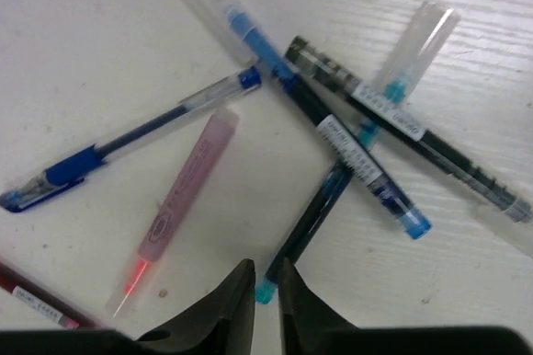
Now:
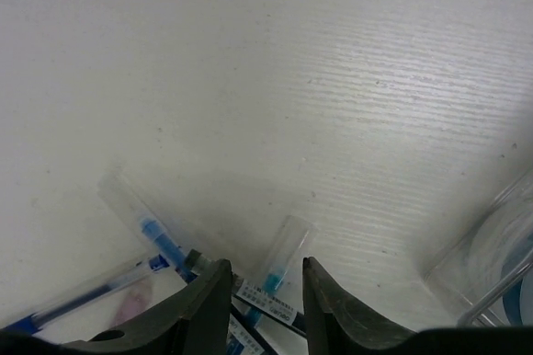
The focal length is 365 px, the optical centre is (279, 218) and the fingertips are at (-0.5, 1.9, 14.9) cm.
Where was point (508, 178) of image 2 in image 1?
out of view
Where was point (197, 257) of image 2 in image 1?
[300, 47]
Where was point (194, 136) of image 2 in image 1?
out of view
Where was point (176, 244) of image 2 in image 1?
[273, 39]
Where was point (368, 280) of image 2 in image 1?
[513, 98]
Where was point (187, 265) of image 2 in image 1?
[289, 59]
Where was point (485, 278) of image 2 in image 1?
out of view
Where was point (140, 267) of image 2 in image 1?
[225, 82]
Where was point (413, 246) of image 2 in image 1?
out of view
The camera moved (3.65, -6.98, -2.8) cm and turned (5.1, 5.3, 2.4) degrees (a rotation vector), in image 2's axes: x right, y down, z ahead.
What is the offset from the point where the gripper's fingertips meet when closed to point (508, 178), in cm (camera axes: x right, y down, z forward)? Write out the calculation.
In image 1: out of view, so can't triangulate
Estimated depth ≈ 17.0 cm
Right of the camera = (x - centre x) × depth / focal length = (508 - 279) × 17.0 / 365 = 10.7 cm
Down from the camera = (y - centre y) × depth / focal length = (178 - 218) × 17.0 / 365 = -1.9 cm
Offset = (right, down, depth) - fingertips = (10.7, -1.9, 17.0) - (-0.5, 1.9, 14.9) = (11.2, -3.8, 2.1) cm
Between the fingers? no
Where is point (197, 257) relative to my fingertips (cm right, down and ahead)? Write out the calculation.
In image 1: (300, 47)
Lens distortion: small
Corrected for the turn = (300, 47) rotated by (-5.1, -5.3, -2.4) degrees = (260, 85)
Disparity in y = 85 - 257 = -172 px
Pixels from centre = 85 - 218 = -133 px
Depth = (focal length × move down - pixels from centre × move ahead) / disparity = (365 × (-6.98) - (-133) × (-2.8)) / (-172) = (-2547.7 - 372.4) / (-172) = -2920.1 / (-172) = 17.0 cm
Right of the camera = (x - centre x) × depth / focal length = (197 - 279) × 17.0 / 365 = -3.8 cm
Down from the camera = (y - centre y) × depth / focal length = (257 - 218) × 17.0 / 365 = 1.8 cm
Offset = (right, down, depth) - fingertips = (-3.8, 1.8, 17.0) - (-0.5, 1.9, 14.9) = (-3.3, -0.1, 2.1) cm
Between the fingers? maybe
